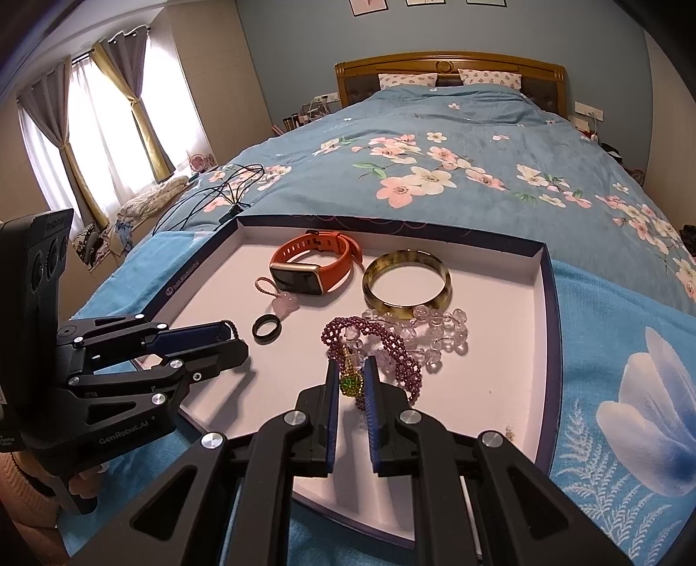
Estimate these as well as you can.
What's the extra depth of the point at (499, 94) beyond the point at (396, 493)? Use a full sentence. The point at (499, 94) is more remote from the camera than the point at (396, 493) by 37.1 inches.
What is the range offset of the point at (356, 79) behind the point at (565, 318)? Use a full sentence. Behind the point at (565, 318), at a greater camera distance, sits the point at (356, 79), by 57.4 inches.
How far does the camera sit from the point at (481, 343)? Use a full sentence. In camera coordinates, the point at (481, 343) has a depth of 5.7 inches.
What distance separates the point at (154, 457) from the camera? Use a full sentence. From the viewpoint of this photo, the point at (154, 457) is 4.9 inches away.
